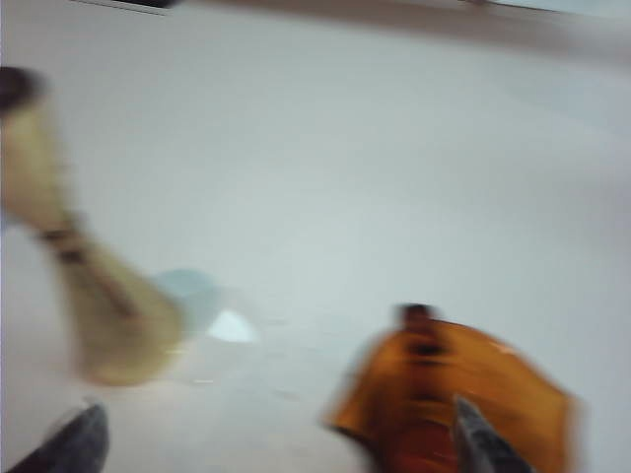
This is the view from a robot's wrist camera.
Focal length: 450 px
How far does the jigger near x=69, y=265 lie from the point of view of this shot, in cm? Digits only.
Answer:
16.6
Is the spot at x=369, y=325 farther from the camera than the spot at x=399, y=19?
Answer:
No
hey which is further back, the spot at x=579, y=231 or the spot at x=308, y=164
Answer:
spot at x=308, y=164
So which is further, the spot at x=16, y=90 or the spot at x=149, y=167?
Answer:
spot at x=149, y=167
What distance is the spot at x=234, y=290 from the camera at, in cm? Digits only.
Answer:
23.2
If I drew a straight line from the jigger near x=69, y=265 to the spot at x=579, y=231, how long would it be, in cm? Digits only.
Answer:
25.4
what's the real distance the spot at x=369, y=325 to the spot at x=308, y=164
Answer in cm. Digits only.
Answer:
13.2
